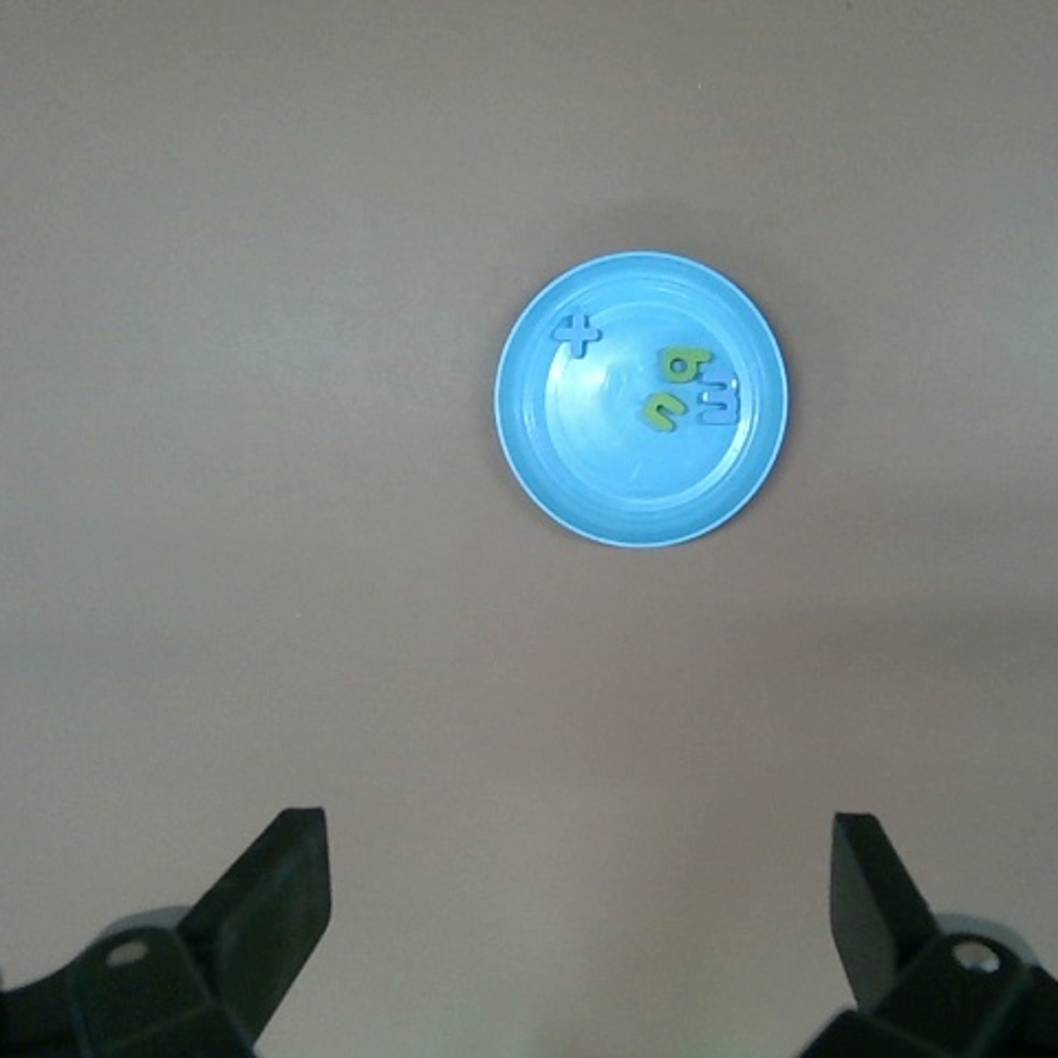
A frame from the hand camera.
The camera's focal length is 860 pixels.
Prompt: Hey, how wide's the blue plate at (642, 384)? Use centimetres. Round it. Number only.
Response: 20

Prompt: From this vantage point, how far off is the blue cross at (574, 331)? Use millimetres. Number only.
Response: 591

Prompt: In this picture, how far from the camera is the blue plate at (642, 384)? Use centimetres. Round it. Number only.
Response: 60

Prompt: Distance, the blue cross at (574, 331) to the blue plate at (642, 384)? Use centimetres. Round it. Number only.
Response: 6

